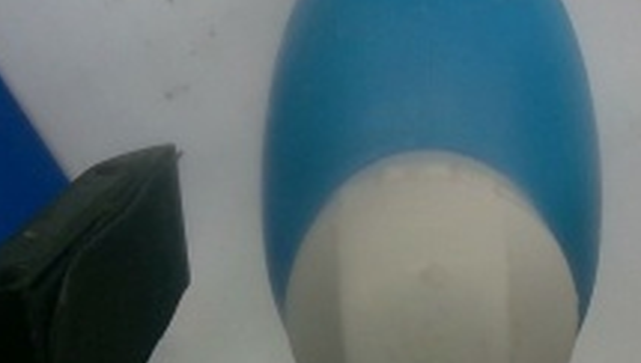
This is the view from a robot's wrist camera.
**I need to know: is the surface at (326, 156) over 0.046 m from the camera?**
yes

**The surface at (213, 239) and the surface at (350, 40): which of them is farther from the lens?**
The surface at (213, 239), by depth.

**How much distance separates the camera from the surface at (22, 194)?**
About 0.252 m from the camera.

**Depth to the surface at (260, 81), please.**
It's 0.260 m away.

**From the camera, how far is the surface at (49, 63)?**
The surface at (49, 63) sits about 0.271 m away.

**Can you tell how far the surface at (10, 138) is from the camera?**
The depth is 0.260 m.

